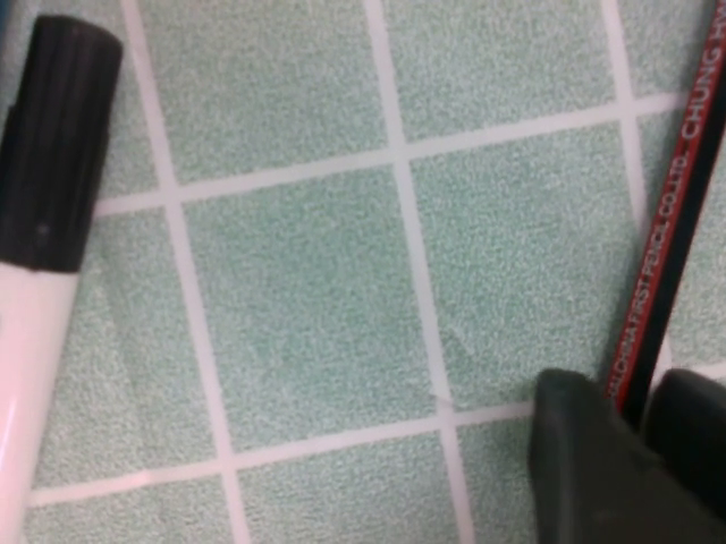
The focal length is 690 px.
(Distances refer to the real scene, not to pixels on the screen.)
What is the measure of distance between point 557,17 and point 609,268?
4.3cm

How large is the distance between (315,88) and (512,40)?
3.4 cm

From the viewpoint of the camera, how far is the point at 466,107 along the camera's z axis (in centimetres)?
11.7

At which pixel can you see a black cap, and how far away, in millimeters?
(45, 204), 105 millimeters

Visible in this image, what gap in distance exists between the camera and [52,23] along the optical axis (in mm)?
104

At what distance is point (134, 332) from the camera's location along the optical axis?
4.75 inches

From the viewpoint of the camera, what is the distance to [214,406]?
12.2 centimetres

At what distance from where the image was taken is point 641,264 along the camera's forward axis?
12.0 cm

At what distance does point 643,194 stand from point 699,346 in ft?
0.094

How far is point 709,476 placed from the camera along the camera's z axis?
0.098 m

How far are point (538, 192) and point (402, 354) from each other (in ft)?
0.121

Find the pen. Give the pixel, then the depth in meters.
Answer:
(669, 215), 0.117 meters

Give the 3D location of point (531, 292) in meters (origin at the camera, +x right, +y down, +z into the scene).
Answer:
(0.031, 0.002, 0.121)

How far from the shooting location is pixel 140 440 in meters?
0.123

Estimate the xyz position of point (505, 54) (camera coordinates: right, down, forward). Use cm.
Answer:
(2.5, -3.8, 11.7)

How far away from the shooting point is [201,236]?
0.390 feet
